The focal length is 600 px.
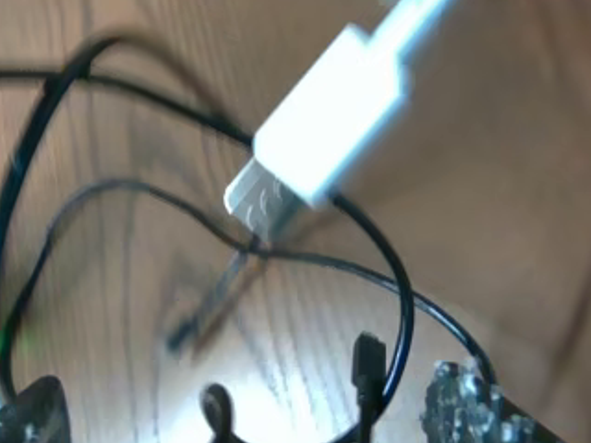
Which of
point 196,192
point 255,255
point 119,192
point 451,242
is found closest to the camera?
point 451,242

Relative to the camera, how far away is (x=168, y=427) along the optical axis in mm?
310

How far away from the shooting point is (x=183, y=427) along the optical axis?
307 millimetres

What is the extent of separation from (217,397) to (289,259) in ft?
0.264

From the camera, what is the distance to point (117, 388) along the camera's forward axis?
0.329 m

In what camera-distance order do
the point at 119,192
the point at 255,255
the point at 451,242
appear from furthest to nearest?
1. the point at 119,192
2. the point at 255,255
3. the point at 451,242

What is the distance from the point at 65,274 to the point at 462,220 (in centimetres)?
24.1

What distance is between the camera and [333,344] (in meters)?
0.294

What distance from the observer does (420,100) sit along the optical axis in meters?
0.319

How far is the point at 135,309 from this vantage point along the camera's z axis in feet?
1.126

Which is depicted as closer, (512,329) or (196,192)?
(512,329)

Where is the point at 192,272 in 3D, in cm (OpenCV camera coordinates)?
(-5.9, 2.9, 33.7)

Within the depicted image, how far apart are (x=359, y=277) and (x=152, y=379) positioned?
12.7 cm

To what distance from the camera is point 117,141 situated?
392mm

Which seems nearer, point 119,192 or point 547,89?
point 547,89

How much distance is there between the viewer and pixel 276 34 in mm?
370

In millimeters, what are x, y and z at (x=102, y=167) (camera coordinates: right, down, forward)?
(-129, -36, 390)

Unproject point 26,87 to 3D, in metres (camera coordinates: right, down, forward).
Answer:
(-0.210, -0.105, 0.449)

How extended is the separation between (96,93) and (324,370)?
0.843 ft

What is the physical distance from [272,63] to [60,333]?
0.211 meters

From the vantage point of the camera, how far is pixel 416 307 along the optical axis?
0.285 metres

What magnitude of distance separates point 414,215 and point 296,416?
113 mm

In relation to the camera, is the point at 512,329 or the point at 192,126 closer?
the point at 512,329
